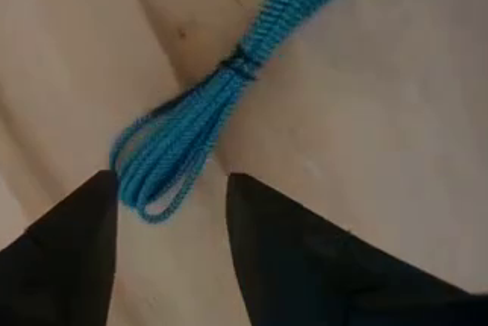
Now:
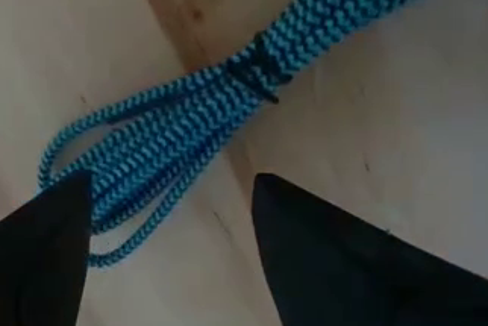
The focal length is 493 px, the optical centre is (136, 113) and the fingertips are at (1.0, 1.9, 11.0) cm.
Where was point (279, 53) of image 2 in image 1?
[251, 49]
